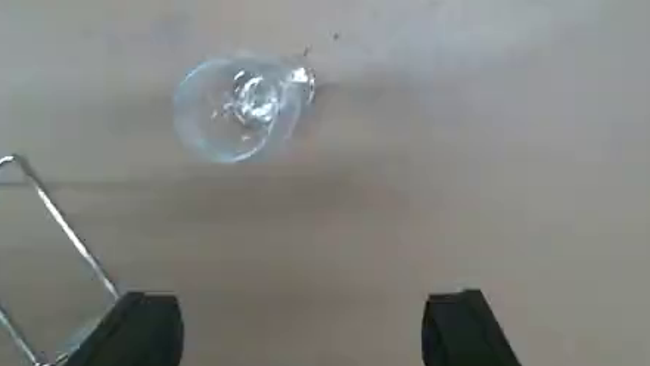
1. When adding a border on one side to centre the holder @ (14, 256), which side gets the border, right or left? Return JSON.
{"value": "left"}
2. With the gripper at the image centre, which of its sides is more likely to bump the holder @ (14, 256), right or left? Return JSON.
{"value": "left"}
